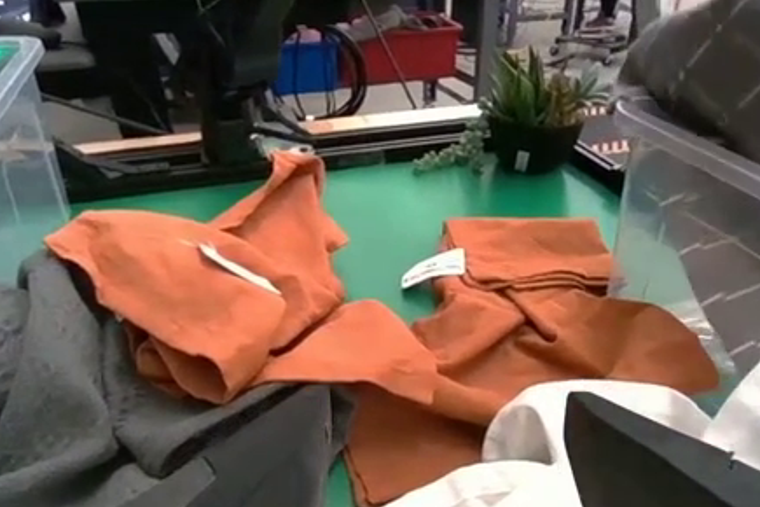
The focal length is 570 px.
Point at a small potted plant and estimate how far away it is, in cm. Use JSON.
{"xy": [535, 107], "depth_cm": 56.0}
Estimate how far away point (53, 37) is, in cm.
81.2
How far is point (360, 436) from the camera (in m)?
0.307
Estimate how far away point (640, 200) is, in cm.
33.6
